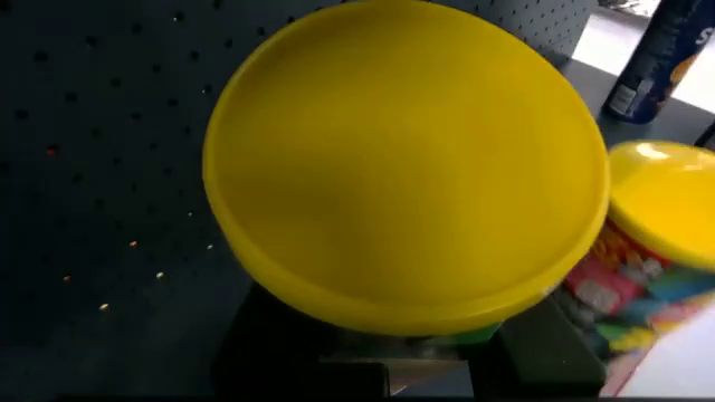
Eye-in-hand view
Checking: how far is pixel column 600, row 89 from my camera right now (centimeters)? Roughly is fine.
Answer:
55 cm
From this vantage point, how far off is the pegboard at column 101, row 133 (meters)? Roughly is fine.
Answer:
0.25 m
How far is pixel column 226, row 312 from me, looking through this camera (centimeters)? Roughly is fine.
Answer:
35 cm
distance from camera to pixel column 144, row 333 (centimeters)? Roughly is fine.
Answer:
34 cm
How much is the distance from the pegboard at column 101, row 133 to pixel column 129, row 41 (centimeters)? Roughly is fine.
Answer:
7 cm
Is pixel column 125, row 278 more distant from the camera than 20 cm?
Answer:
Yes
